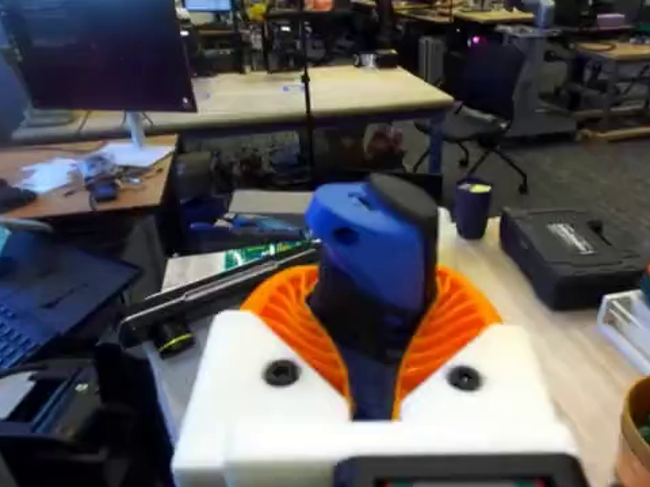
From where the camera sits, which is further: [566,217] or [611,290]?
[566,217]

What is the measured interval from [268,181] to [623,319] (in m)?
2.332

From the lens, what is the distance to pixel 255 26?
3575mm

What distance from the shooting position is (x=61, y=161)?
4.875ft

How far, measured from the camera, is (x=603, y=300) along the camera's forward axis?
67.7 centimetres

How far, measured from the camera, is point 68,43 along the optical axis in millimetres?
1346

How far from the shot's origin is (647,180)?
347.4 centimetres

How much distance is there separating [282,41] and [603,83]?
3.680 metres

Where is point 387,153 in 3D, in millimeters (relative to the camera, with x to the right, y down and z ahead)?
(415, -592, 3221)

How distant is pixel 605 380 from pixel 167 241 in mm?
1187

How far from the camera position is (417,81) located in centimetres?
272.8

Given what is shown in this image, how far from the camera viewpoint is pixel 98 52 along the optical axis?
1.355 meters

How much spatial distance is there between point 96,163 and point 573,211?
1.268 metres

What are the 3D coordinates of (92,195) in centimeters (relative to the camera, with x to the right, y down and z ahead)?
(-56.8, -11.9, 126.5)

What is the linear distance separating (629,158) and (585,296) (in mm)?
3860

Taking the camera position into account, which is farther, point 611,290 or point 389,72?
point 389,72

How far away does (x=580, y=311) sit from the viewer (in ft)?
2.370

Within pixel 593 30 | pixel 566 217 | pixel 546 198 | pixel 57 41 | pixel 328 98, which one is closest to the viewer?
pixel 566 217

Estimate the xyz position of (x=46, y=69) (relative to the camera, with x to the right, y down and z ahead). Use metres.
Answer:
(-0.741, -0.467, 1.380)

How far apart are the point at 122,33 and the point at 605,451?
139.7 cm

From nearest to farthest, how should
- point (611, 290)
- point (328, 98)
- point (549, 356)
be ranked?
point (549, 356)
point (611, 290)
point (328, 98)

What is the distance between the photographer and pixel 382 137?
3235mm

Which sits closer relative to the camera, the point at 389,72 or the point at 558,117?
the point at 389,72
